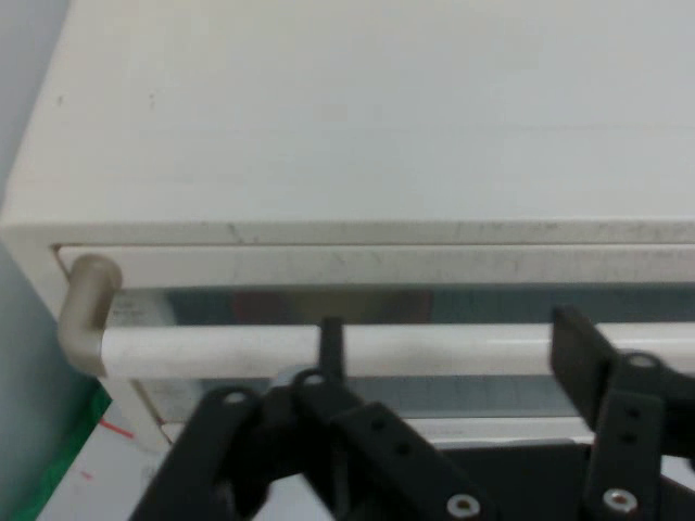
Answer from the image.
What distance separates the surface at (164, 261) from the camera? 296 mm
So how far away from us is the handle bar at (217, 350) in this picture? 265 mm
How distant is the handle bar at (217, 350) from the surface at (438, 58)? 188 mm
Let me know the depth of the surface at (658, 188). 289 mm
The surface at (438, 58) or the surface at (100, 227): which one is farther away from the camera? the surface at (438, 58)
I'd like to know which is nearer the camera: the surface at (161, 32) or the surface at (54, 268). the surface at (54, 268)
